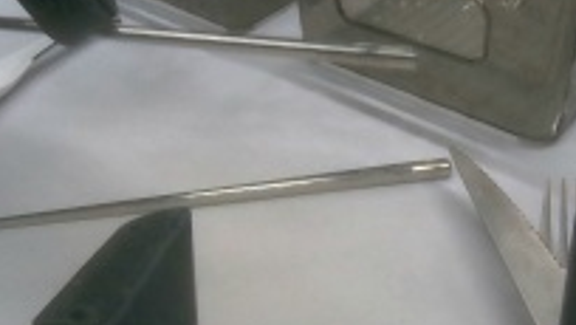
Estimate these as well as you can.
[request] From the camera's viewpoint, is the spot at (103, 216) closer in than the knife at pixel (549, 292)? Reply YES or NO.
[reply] NO
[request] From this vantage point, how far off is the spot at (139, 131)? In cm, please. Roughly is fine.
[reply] 32
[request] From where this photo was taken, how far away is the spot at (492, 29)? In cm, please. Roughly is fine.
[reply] 25
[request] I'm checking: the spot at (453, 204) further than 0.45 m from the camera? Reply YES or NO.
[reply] NO
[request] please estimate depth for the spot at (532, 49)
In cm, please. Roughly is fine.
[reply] 24
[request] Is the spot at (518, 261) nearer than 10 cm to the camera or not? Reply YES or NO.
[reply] NO
